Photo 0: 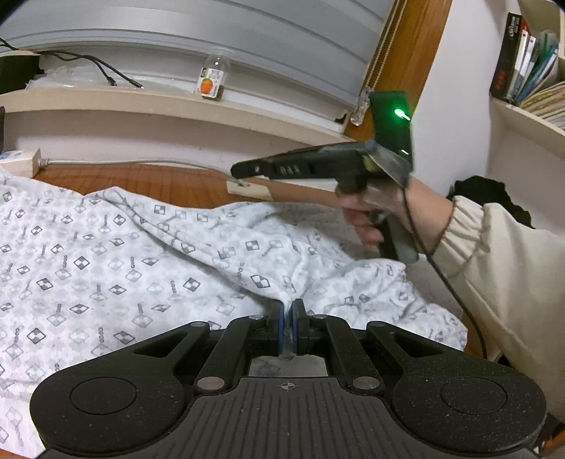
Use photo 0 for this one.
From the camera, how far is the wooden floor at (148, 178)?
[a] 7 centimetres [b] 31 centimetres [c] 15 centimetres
b

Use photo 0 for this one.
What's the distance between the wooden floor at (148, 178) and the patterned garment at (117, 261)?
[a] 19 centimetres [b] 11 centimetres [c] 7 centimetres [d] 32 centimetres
a

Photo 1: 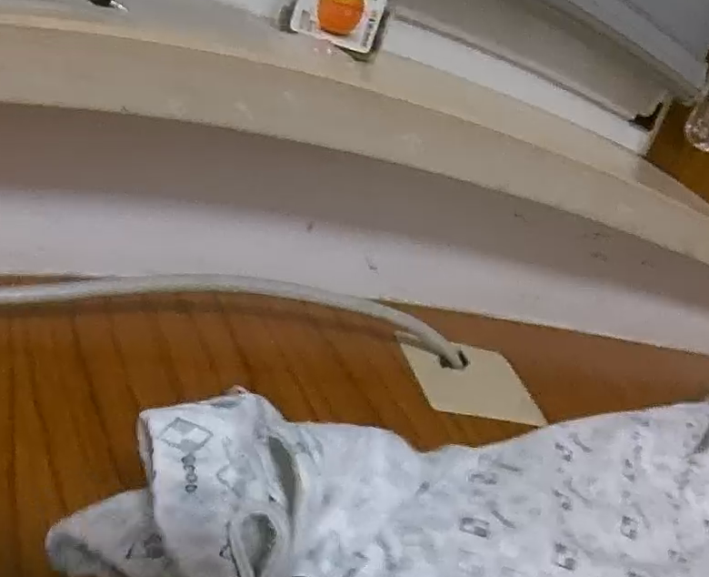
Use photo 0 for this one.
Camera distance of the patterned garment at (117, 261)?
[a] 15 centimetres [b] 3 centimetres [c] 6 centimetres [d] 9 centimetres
a

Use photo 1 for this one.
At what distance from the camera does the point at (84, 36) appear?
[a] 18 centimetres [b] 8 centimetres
a

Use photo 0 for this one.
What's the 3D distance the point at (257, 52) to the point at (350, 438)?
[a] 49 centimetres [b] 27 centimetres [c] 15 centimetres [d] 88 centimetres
a

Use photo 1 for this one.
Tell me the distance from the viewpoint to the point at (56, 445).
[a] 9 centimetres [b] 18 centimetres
b

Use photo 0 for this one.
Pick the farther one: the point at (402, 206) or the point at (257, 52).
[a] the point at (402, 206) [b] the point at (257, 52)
b

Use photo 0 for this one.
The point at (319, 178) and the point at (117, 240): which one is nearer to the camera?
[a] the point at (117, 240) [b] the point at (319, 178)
a

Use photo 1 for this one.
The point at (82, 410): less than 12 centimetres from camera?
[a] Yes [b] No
b

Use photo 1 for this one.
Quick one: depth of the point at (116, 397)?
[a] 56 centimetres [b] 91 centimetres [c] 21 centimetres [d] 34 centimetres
c

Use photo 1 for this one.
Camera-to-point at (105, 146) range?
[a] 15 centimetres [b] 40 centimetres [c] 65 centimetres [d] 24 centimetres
d

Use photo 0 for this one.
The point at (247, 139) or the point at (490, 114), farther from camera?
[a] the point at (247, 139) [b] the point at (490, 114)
b

